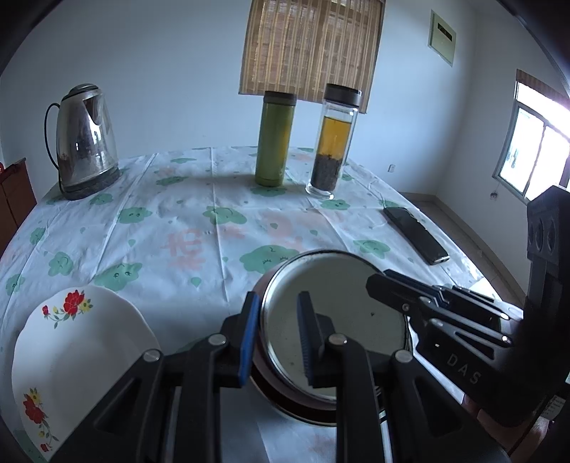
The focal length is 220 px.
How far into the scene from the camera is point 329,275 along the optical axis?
158mm

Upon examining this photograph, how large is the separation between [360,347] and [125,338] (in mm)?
183

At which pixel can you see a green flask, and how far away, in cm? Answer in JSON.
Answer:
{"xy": [274, 139], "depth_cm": 36.7}

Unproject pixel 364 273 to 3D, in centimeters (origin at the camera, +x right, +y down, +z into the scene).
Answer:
(6.6, 2.3, 15.6)

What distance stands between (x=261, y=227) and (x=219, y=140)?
1533 mm

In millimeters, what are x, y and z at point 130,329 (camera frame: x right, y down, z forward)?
(-119, 69, 136)

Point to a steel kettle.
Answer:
(85, 142)

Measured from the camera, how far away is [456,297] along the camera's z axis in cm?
11.6

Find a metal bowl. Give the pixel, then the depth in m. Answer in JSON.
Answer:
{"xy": [341, 285], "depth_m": 0.158}

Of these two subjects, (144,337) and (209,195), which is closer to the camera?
(144,337)

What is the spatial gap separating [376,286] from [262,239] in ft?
0.59

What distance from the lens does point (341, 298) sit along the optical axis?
0.15 meters

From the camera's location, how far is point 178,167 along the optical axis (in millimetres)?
448

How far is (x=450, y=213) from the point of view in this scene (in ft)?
7.96

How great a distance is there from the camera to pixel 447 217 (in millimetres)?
2431

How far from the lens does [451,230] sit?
2.14 meters

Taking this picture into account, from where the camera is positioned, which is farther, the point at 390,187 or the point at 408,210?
the point at 390,187

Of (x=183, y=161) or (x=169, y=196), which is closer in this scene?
(x=169, y=196)

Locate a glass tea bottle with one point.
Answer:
(332, 142)

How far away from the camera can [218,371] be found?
6.7cm

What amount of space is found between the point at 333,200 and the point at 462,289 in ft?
1.04
